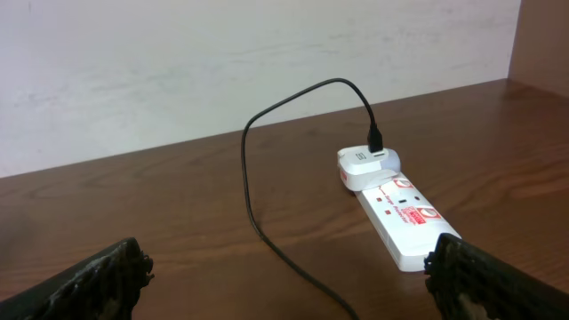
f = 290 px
Prompt: To approach the white plug adapter at (366,164) from its side facing away from the gripper, should you come in from the left or right, in the camera's view?
1) left
2) right
Response: 2) right

Prompt: With the least rotation, the arm should get the white power strip at (404,213) off the edge of the image. Should the camera yaw right or left?
1) right
2) left
Response: 2) left

